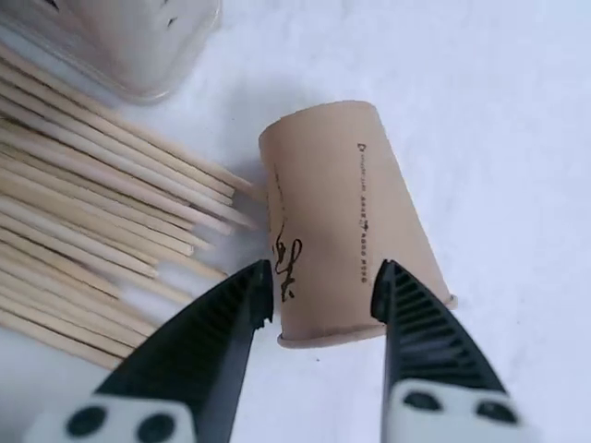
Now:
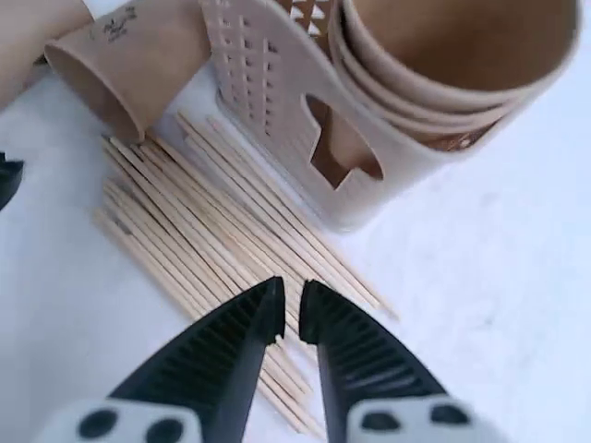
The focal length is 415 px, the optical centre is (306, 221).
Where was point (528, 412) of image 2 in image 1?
[473, 287]
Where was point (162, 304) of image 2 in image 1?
out of view
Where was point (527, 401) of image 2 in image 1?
[469, 275]
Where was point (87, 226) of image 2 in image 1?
out of view
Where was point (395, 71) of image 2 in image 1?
out of view
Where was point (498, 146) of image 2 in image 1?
out of view
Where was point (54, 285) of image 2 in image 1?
out of view
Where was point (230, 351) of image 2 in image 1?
on the gripper
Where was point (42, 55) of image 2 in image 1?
out of view
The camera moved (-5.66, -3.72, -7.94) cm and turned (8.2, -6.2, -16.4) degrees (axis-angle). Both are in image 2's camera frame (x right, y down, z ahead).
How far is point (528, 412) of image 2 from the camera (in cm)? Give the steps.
Match in image 1: (473, 287)
Lens distortion: small
Corrected for the turn = (473, 287) rotated by (-8.2, 6.2, 16.4) degrees = (499, 410)
Parallax in x = 499 - 528 = -29 px
Pixels from centre = 499 - 306 = 193 px
Depth = (focal length · move right - pixels from centre · move ahead) / parallax = (415 · (-5.66) - 193 · (-7.94)) / (-29) = (-2348.9 - (-1532.42)) / (-29) = -816.48 / (-29) = 28.2 cm
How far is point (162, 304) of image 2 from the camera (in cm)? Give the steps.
Match in image 1: out of view, so can't triangulate
Depth by eye ≈ 26.8 cm
